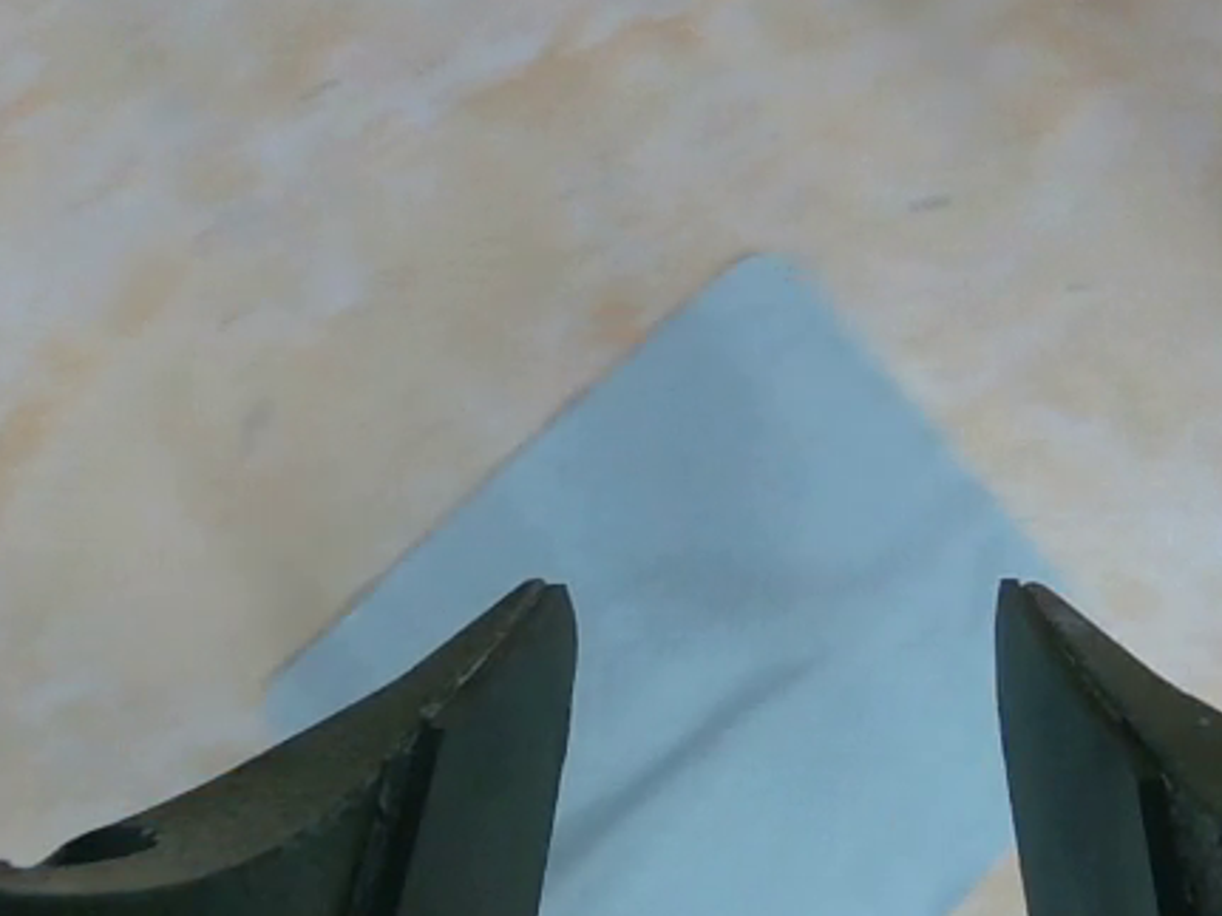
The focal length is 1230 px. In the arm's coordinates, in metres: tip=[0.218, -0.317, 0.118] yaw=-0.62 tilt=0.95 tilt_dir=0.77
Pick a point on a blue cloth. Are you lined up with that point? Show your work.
Blue cloth: at (749, 458)
Spot straight below the gripper: (655, 582)
Error right in the image ≈ 0.019 m
Error up in the image ≈ 0.026 m
Image right, in the arm's axes = (cos(yaw), sin(yaw)) = (cos(-0.62), sin(-0.62)) = (0.814, -0.581)
Image up, in the arm's axes = (-sin(yaw), cos(yaw)) = (0.581, 0.814)
Move = error right × image right + error up × image up = 0.019 × (0.814, -0.581) + 0.026 × (0.581, 0.814) = (0.031, 0.010) m
New position = tip + move = (0.218, -0.317) + (0.031, 0.010) = (0.249, -0.307) m
Distance to move = √(0.031² + 0.010²) = 0.033 m
Lined up (within 0.02 m)? 0.033 ≥ 0.02, so no
